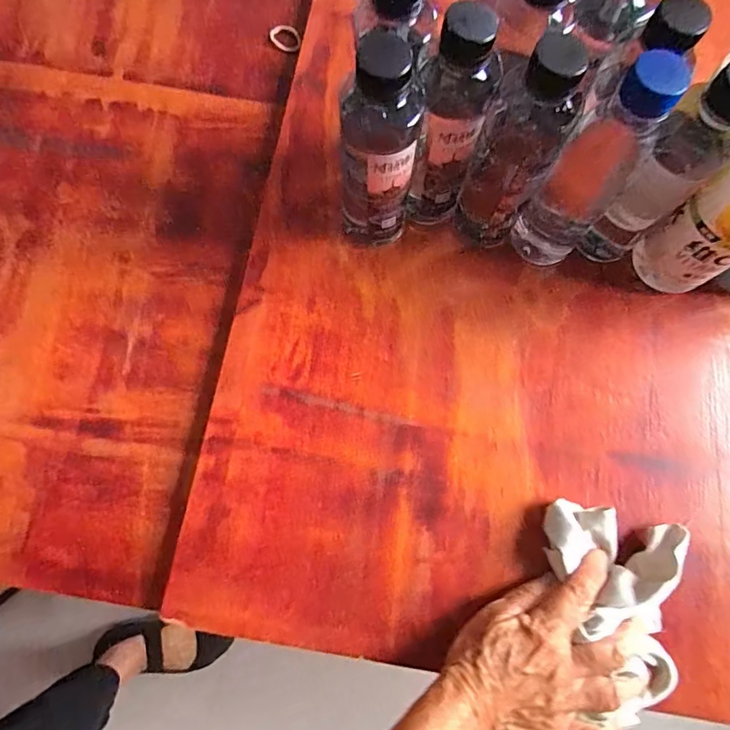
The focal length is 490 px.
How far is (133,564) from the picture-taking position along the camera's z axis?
37.9cm

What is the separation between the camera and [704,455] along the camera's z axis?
0.397 meters

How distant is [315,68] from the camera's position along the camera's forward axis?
47.7 cm

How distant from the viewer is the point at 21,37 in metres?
0.496

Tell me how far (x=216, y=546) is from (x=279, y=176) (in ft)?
1.070

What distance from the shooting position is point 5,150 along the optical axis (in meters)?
0.468

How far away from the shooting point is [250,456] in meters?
0.387

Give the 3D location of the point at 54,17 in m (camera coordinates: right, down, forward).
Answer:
(-0.318, -0.355, 0.502)

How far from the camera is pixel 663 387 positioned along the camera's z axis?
16.25 inches

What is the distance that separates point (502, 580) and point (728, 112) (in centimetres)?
34.0

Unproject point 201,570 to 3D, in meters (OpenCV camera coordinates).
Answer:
(-0.121, 0.153, 0.363)

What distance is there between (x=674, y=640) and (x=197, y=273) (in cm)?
48.0

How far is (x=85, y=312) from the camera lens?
17.02 inches

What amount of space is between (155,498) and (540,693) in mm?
310

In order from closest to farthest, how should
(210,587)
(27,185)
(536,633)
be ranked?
1. (536,633)
2. (210,587)
3. (27,185)

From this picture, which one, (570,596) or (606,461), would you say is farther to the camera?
(606,461)

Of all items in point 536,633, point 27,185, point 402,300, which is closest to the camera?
point 536,633

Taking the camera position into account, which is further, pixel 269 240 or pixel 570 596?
pixel 269 240

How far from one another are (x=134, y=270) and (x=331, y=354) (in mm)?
200

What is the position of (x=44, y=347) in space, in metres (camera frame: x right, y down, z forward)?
(-0.275, -0.015, 0.420)

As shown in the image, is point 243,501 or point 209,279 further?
point 209,279

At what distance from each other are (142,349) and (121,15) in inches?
14.52

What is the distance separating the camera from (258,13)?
517mm
